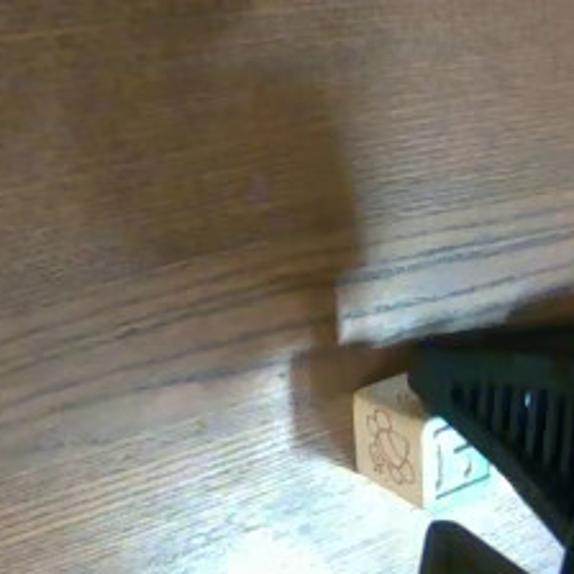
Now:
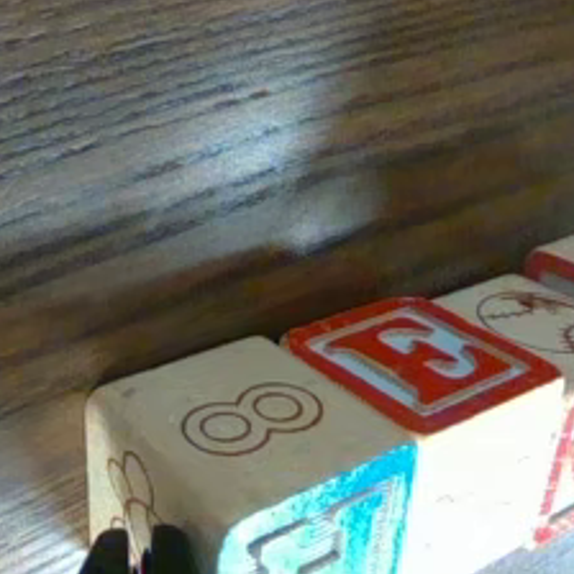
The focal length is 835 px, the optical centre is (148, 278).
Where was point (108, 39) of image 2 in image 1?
[188, 224]
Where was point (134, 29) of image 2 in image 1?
[199, 220]
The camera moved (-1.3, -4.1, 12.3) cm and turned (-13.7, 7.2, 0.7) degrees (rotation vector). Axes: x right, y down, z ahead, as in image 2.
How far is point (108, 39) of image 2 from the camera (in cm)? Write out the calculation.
Same point in image 1: (188, 224)
Lens distortion: small
Corrected for the turn = (188, 224) rotated by (13.7, -7.2, -0.7) degrees = (80, 16)
Disparity in x = 80 - 108 = -28 px
Pixels from centre = 80 - 148 = -68 px
Depth = (focal length * move right - pixels from centre * move ahead) / disparity = (835 * (-1.3) - (-68) * 12.3) / (-28) = (-1085.5 - (-836.4)) / (-28) = -249.1 / (-28) = 8.9 cm
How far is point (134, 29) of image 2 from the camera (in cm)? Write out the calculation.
Same point in image 1: (199, 220)
Lens distortion: small
Corrected for the turn = (199, 220) rotated by (13.7, -7.2, -0.7) degrees = (91, 12)
Disparity in x = 91 - 134 = -43 px
Pixels from centre = 91 - 148 = -57 px
Depth = (focal length * move right - pixels from centre * move ahead) / disparity = (835 * (-1.3) - (-57) * 12.3) / (-43) = (-1085.5 - (-701.1)) / (-43) = -384.4 / (-43) = 8.9 cm
